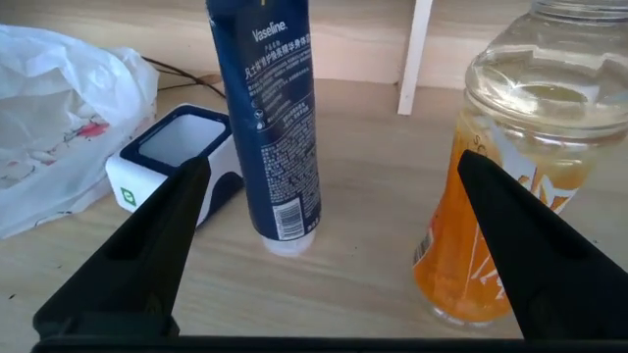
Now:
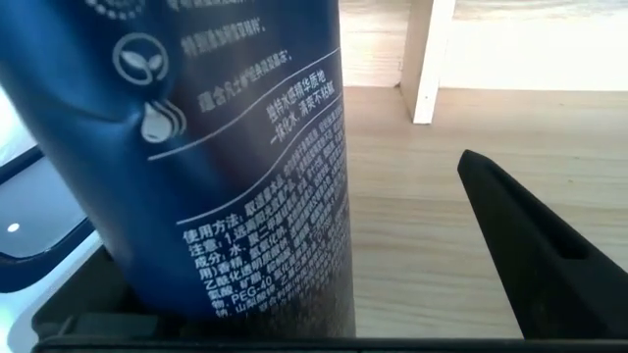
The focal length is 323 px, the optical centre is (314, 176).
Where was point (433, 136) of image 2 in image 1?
[407, 124]
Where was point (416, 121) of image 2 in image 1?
[399, 112]
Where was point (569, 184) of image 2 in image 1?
hidden
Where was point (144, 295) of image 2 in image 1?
[248, 169]
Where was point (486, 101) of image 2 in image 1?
[456, 100]
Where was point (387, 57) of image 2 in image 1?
[388, 61]
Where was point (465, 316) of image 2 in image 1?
[387, 221]
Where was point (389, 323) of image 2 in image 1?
[347, 221]
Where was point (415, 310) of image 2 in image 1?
[362, 217]
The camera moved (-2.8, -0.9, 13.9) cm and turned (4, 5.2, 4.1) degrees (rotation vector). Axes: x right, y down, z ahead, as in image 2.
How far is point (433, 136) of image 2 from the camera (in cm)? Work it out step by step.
In image 1: (407, 124)
Lens distortion: small
Without the rotation = (407, 124) rotated by (-4, -5.2, -4.1) degrees = (372, 142)
Parallax in x = 372 - 433 = -61 px
Pixels from centre = 372 - 314 = 58 px
Depth = (focal length * move right - pixels from centre * move ahead) / parallax = (323 * (-2.8) - 58 * 13.9) / (-61) = (-904.4 - 806.2) / (-61) = -1710.6 / (-61) = 28.0 cm
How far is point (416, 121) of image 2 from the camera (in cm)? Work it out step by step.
In image 1: (399, 112)
Lens distortion: small
Without the rotation = (399, 112) rotated by (-4, -5.2, -4.1) degrees = (364, 131)
Parallax in x = 364 - 416 = -52 px
Pixels from centre = 364 - 314 = 50 px
Depth = (focal length * move right - pixels from centre * move ahead) / parallax = (323 * (-2.8) - 50 * 13.9) / (-52) = (-904.4 - 695) / (-52) = -1599.4 / (-52) = 30.8 cm
